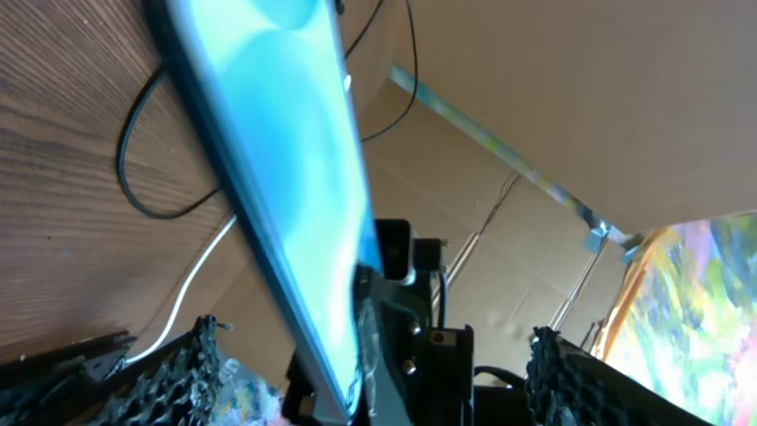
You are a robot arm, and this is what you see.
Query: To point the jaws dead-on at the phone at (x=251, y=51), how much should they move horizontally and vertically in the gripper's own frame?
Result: 2.4 cm to the left and 6.8 cm up
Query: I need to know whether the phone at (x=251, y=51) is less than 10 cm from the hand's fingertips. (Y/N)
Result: Y
